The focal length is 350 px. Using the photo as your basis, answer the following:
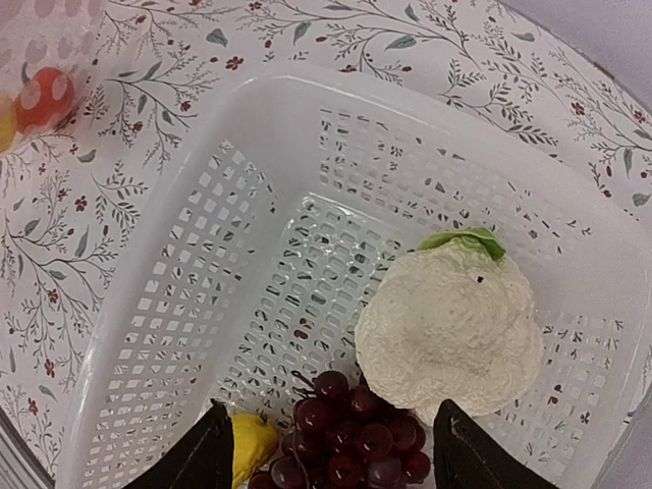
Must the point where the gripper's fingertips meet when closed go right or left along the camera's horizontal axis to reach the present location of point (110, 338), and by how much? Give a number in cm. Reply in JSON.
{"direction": "left", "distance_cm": 11.5}

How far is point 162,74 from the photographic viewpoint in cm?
29.3

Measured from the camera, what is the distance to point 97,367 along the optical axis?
0.148m

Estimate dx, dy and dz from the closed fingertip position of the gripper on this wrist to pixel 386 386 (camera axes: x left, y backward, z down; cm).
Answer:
(-2.8, -6.6, 1.8)

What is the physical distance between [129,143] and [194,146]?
0.573 ft

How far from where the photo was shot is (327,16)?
288 millimetres

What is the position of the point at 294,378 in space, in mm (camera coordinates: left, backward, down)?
(23, -235, 97)

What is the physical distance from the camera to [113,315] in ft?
0.498

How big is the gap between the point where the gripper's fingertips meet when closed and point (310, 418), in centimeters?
9.3

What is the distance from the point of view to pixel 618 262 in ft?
0.459

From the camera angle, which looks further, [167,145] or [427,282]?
[167,145]

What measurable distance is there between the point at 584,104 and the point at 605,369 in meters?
0.251

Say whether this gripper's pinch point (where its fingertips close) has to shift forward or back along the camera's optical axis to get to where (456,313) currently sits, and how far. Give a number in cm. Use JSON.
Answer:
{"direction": "forward", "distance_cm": 5.8}

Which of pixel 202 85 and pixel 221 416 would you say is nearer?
pixel 221 416

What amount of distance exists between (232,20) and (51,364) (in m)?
0.392

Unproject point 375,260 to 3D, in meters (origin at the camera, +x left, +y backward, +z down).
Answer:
(-0.033, -0.241, 0.012)

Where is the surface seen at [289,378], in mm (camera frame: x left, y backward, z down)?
(27, -235, 97)

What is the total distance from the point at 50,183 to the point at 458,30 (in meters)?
0.446

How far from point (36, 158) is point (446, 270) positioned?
0.433 metres

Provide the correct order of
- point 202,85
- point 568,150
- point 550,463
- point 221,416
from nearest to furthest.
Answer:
1. point 221,416
2. point 550,463
3. point 568,150
4. point 202,85

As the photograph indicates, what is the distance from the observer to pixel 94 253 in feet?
0.876

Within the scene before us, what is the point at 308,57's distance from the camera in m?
0.280

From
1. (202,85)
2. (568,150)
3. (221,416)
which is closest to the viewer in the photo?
(221,416)

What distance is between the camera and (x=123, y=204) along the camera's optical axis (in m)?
0.272

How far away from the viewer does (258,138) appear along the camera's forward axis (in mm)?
188

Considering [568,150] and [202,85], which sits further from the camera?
[202,85]

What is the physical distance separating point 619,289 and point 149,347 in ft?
0.892
